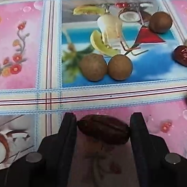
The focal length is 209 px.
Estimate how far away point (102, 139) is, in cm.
11.5
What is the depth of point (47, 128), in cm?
14.9
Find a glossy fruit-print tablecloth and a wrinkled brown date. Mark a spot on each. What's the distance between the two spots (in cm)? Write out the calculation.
Glossy fruit-print tablecloth: at (9, 47), depth ≈ 19.7 cm
Wrinkled brown date: at (103, 130), depth ≈ 11.2 cm
Difference in the image plane ≈ 10.9 cm
Depth difference = 19.7 − 11.2 = 8.5 cm
Total distance = √(difference in the image plane² + depth difference²) = √(10.9² + 8.5²) = 13.8 cm
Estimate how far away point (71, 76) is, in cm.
18.1
